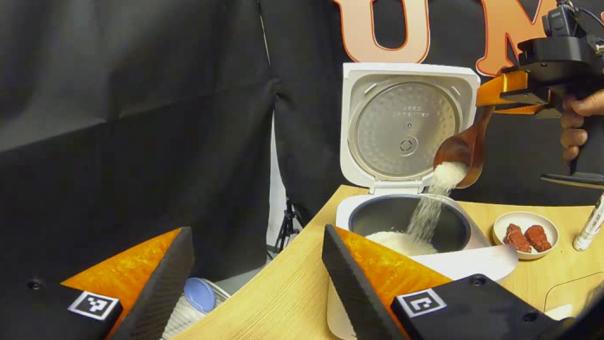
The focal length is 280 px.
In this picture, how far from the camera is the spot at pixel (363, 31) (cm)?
About 76.8 cm from the camera.
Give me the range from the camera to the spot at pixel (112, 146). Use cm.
Maybe 49.4 cm.
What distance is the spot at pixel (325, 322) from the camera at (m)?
Depth: 0.372 m.
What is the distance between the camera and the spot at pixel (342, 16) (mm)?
782 mm from the camera.
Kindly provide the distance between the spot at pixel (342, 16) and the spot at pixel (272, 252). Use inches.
That's roughly 49.8 in.
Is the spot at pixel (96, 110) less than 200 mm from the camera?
No
